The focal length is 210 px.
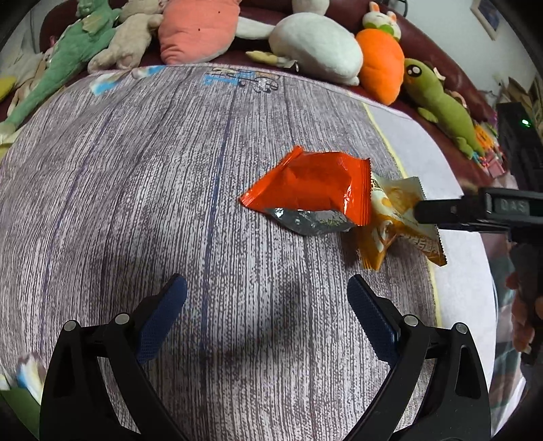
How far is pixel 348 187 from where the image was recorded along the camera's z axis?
13.3 cm

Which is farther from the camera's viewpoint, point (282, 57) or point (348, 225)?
point (282, 57)

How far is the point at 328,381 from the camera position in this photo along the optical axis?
0.379ft

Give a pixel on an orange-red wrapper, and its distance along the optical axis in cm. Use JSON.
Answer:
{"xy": [312, 187], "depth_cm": 14.4}

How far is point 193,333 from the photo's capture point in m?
0.117

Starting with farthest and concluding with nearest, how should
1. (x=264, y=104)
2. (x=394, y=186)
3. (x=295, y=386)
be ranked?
(x=264, y=104) → (x=394, y=186) → (x=295, y=386)

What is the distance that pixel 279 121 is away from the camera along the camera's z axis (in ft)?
0.793

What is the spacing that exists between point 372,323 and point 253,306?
0.269 feet

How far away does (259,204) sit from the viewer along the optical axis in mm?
167

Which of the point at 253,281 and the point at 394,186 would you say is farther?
the point at 394,186

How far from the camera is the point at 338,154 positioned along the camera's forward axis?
14.0 centimetres

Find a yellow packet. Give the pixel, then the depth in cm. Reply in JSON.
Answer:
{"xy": [400, 217], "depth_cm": 13.8}

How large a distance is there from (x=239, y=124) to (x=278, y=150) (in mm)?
61

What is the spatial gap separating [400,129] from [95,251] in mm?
496

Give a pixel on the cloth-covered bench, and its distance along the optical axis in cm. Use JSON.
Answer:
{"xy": [136, 190], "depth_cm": 15.5}

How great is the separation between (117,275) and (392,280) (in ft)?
0.769

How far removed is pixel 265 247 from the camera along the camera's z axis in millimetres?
158

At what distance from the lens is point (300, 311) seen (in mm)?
139

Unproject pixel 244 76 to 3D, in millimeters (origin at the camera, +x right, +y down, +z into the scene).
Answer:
(-34, -229, 274)

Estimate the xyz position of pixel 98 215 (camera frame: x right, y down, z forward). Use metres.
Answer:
(-0.144, -0.004, 0.137)
